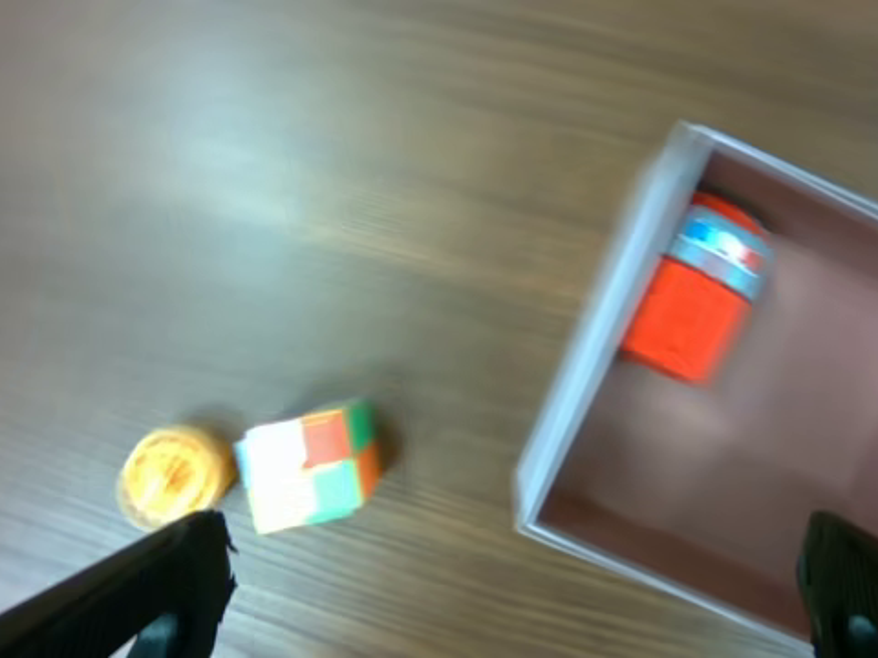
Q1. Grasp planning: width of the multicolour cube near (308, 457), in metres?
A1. 0.068 metres

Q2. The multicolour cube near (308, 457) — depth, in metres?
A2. 0.296 metres

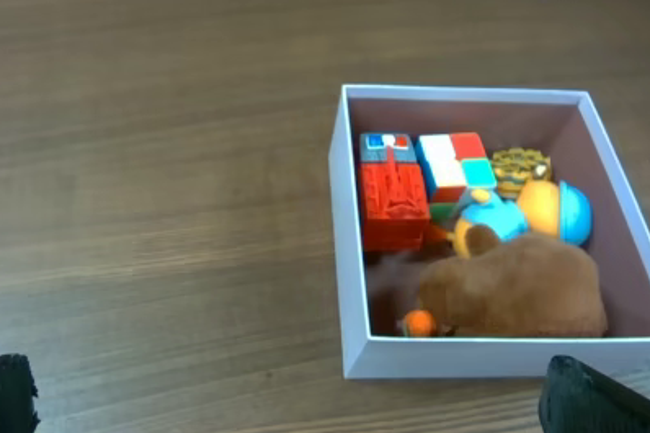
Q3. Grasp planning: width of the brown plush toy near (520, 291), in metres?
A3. 0.062 metres

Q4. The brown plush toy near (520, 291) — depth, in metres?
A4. 0.318 metres

